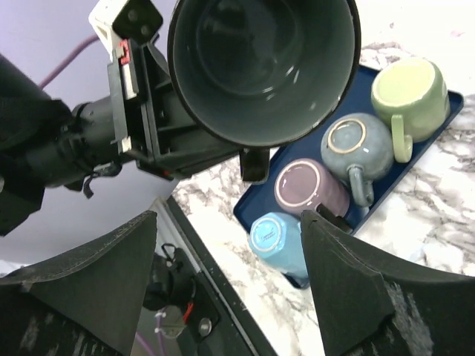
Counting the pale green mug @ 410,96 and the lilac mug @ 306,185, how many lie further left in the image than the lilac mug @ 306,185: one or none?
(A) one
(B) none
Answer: B
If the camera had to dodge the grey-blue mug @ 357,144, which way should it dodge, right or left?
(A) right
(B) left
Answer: B
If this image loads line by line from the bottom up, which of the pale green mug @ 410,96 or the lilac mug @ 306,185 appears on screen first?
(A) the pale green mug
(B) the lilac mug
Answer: B
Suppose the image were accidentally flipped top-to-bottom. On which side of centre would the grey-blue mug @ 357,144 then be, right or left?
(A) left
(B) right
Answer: B
